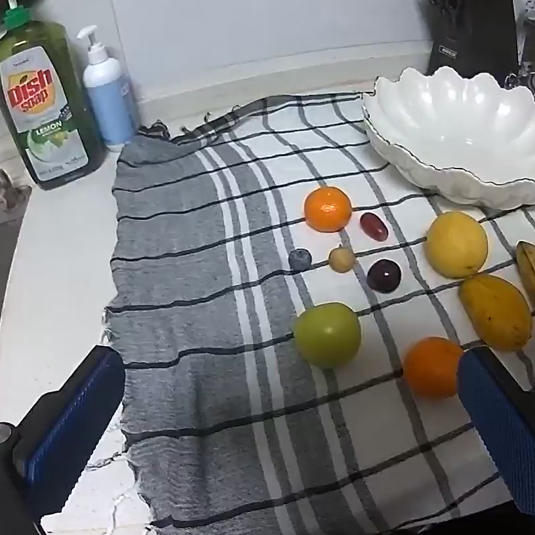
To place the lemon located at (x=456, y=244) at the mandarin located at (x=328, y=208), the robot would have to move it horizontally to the left in the image.
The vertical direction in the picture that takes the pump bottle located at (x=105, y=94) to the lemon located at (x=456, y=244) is down.
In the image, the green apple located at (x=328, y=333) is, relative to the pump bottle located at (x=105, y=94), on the right.
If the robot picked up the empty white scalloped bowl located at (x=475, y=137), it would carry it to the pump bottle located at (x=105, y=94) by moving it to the left in the frame.
